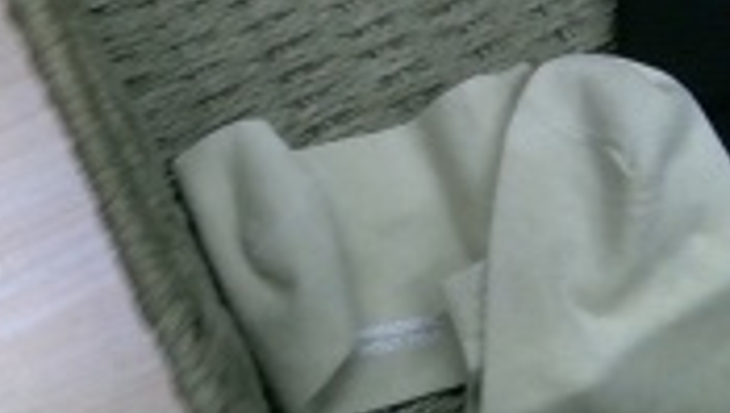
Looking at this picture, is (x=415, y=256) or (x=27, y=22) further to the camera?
(x=415, y=256)

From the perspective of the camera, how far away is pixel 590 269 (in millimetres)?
250

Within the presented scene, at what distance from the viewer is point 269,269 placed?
24.4 cm

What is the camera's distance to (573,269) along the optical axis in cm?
25.0

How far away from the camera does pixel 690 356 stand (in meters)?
0.24

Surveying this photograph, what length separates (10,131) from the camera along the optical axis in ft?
0.93

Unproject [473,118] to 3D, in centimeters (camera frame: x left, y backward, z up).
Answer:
(-3.1, -25.7, 2.5)

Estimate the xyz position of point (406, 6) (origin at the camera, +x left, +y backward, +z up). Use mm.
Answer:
(-13, -288, 65)

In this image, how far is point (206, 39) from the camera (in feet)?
0.93

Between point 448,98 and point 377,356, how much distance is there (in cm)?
7.5

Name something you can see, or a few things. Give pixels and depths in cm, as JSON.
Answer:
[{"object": "small white tag", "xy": [398, 339], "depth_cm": 24.9}, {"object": "wicker basket", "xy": [93, 98], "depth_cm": 16.0}, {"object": "beige sock", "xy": [531, 260], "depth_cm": 24.9}]

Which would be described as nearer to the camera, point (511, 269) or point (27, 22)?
point (27, 22)

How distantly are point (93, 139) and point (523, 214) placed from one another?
0.437ft

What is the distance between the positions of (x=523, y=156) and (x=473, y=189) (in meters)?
0.02

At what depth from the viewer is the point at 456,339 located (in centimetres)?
25.0

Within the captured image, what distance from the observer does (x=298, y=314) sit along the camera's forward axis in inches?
9.44

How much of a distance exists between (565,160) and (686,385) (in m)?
0.07

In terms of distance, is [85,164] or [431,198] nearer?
[85,164]
